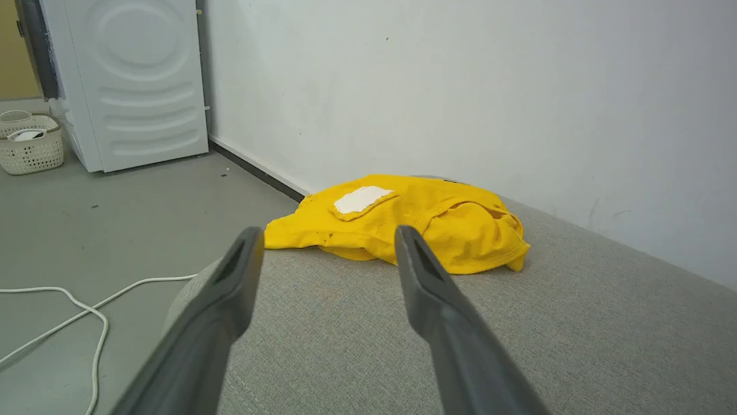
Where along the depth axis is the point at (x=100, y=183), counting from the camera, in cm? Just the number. 119.8
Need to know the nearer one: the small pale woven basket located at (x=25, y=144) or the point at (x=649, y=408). point at (x=649, y=408)
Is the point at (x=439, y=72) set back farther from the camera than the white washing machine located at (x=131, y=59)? No.
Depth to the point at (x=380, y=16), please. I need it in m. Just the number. 0.758
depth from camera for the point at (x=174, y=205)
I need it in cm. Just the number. 112.0
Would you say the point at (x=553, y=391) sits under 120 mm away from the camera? No.
